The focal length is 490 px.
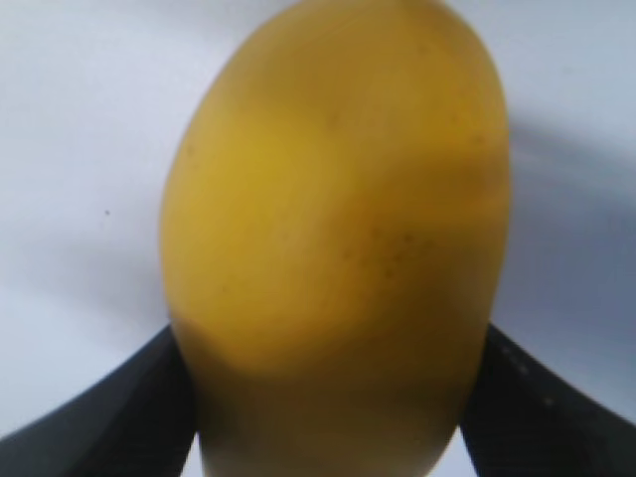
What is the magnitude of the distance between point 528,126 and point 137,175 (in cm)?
9.7

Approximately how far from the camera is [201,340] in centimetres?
8.8

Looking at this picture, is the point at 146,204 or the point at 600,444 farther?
the point at 146,204

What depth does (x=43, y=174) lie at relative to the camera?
12.7cm

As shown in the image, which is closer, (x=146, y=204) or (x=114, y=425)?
(x=114, y=425)

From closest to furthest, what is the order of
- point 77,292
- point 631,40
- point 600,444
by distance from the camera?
point 600,444 < point 631,40 < point 77,292

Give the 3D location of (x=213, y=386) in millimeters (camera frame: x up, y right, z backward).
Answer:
(-31, -20, -92)

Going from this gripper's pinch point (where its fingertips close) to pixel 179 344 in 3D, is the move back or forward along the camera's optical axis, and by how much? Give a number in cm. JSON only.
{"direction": "back", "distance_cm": 2.2}

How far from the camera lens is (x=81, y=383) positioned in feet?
0.485

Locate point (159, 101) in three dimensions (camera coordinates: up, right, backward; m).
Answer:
(0.029, -0.038, -0.119)

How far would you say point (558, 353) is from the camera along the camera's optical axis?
13.6cm

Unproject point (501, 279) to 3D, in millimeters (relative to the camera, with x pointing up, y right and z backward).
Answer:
(-15, 48, -129)

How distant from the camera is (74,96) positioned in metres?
0.120

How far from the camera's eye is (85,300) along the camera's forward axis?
138mm

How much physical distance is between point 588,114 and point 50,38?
12.7 centimetres

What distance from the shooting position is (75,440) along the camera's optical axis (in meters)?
0.069

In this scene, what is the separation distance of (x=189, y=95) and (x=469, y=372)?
0.289 ft

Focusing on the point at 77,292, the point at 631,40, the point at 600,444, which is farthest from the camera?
the point at 77,292

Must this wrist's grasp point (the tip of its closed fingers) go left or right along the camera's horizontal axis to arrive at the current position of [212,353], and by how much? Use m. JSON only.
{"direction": "left", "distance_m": 0.021}

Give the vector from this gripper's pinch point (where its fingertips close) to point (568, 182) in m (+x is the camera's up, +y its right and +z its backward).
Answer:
(0.045, 0.058, 0.000)

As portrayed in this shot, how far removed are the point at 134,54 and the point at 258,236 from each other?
6.8cm

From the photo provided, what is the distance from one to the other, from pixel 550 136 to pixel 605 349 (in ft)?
0.204

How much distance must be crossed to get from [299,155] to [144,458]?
0.192 feet

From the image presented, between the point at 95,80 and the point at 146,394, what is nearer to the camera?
the point at 146,394

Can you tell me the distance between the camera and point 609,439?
2.73 inches

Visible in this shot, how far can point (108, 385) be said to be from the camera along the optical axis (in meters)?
0.086

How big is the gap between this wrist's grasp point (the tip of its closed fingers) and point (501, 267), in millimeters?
51
